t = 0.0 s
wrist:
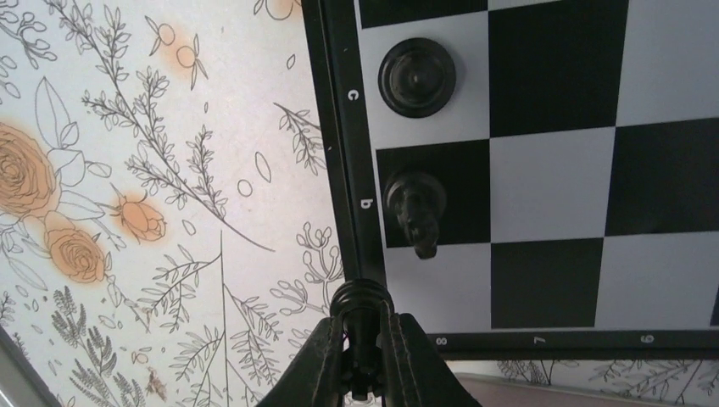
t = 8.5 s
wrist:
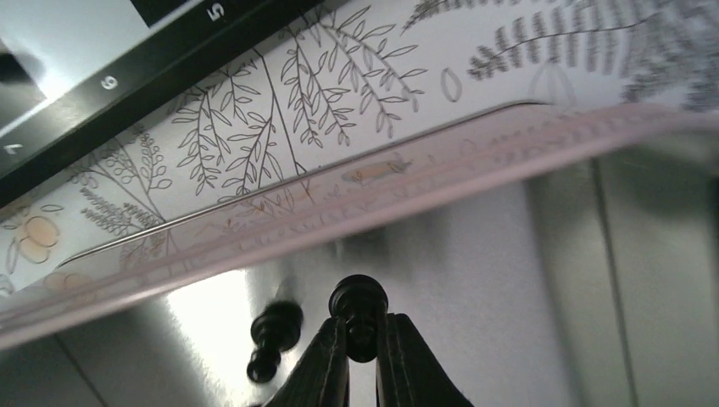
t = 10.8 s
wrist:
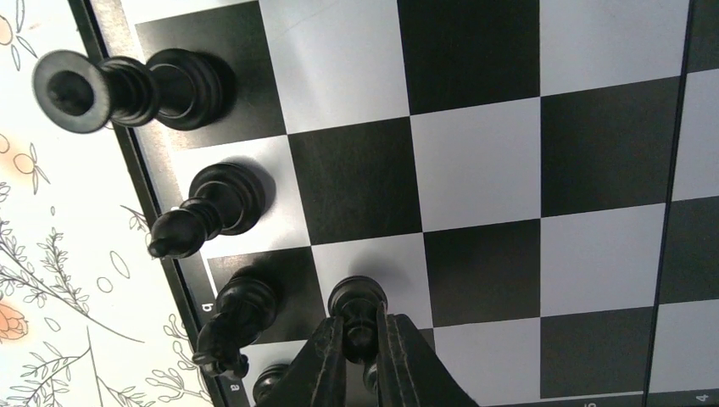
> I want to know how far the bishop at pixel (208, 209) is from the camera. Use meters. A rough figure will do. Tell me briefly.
Close to 0.08 m.
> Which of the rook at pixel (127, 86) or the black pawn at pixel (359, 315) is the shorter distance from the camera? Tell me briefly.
Looks like the rook.
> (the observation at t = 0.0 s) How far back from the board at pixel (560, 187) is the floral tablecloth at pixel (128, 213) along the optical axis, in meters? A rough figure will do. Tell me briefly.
Around 0.04 m, I think.
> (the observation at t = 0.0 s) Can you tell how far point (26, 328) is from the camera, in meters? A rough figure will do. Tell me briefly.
About 0.18 m from the camera.
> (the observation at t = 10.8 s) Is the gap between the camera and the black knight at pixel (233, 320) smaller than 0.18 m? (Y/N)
Y.
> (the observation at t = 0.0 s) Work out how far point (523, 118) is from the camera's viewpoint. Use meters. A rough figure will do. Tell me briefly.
The depth is 0.10 m.
